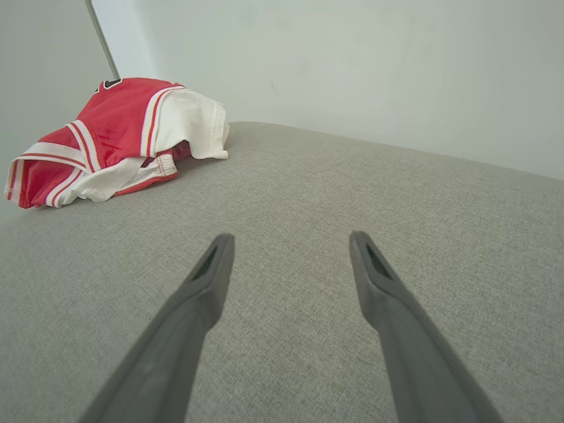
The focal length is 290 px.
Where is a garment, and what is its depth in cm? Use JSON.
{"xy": [109, 154], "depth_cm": 34.0}
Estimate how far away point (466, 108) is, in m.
0.463
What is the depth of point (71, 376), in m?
0.180
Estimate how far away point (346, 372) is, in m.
0.147
